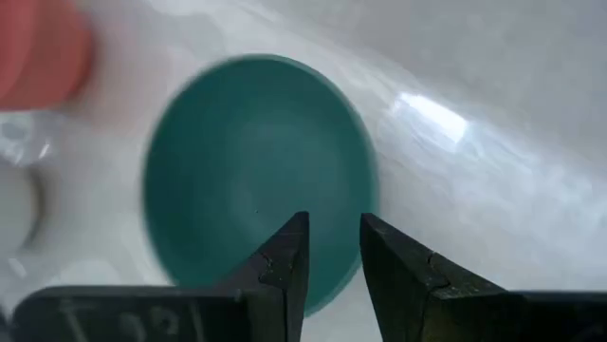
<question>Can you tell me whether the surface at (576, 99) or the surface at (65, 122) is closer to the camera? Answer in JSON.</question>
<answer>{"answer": "surface at (576, 99)"}</answer>
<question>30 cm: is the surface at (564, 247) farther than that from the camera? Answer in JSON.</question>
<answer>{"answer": false}</answer>
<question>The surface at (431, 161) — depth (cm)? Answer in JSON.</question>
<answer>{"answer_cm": 20.1}</answer>
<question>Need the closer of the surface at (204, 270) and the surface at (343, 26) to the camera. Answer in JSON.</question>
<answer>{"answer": "surface at (204, 270)"}</answer>
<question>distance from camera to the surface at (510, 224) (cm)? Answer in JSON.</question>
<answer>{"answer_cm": 18.4}</answer>
